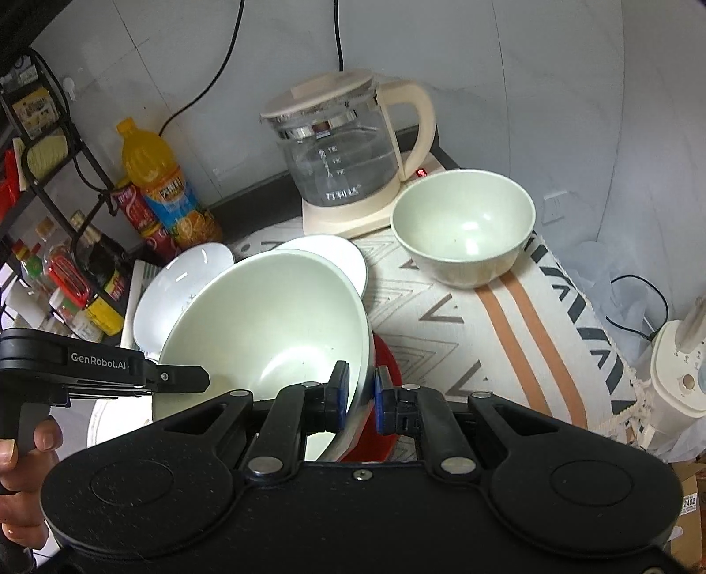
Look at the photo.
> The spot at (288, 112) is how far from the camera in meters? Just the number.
0.313
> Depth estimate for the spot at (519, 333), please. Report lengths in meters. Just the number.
0.286
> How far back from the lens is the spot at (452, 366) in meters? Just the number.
0.288
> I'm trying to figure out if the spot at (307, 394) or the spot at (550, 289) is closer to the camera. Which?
spot at (307, 394)
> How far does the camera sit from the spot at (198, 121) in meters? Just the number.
0.434
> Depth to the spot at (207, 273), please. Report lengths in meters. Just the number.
0.468
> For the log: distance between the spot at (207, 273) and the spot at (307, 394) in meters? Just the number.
0.436
